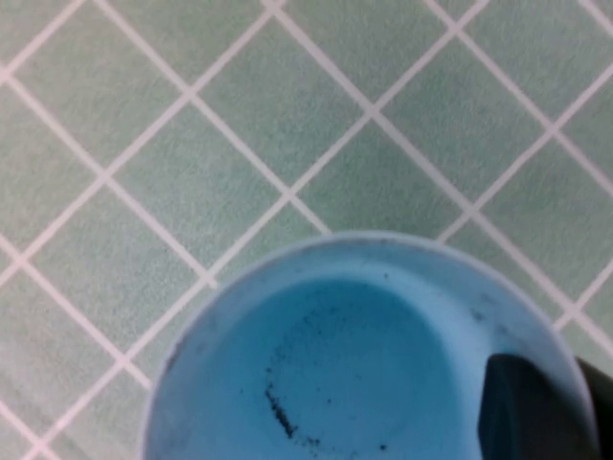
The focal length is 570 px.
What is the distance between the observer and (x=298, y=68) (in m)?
0.189

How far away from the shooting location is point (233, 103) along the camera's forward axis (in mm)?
188

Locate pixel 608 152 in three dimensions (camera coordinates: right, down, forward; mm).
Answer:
(105, -28, 197)

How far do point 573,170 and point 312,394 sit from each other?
115 millimetres

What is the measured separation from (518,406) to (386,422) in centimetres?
8.2

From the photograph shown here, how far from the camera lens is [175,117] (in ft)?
0.611

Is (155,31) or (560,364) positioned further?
(155,31)

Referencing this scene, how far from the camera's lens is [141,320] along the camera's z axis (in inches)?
7.31

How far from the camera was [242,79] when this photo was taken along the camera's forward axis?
0.188 m

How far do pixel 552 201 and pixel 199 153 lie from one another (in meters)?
0.119

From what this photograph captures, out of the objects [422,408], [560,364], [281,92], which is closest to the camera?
[560,364]

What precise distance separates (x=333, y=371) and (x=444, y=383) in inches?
1.29

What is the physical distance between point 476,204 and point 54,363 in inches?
5.76

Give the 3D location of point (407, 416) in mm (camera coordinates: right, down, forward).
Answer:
(31, 51, 164)

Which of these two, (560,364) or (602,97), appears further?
(602,97)

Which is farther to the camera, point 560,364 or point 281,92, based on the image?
point 281,92

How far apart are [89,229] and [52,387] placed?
0.051 meters

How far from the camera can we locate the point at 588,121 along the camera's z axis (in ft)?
0.645

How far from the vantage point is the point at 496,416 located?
0.102 metres

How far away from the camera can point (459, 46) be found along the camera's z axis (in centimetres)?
19.4

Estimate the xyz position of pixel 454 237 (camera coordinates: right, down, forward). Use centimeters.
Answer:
(5.2, 0.0, 19.3)

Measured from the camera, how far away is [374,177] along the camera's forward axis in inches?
7.53

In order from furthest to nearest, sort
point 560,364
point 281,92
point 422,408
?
point 281,92
point 422,408
point 560,364
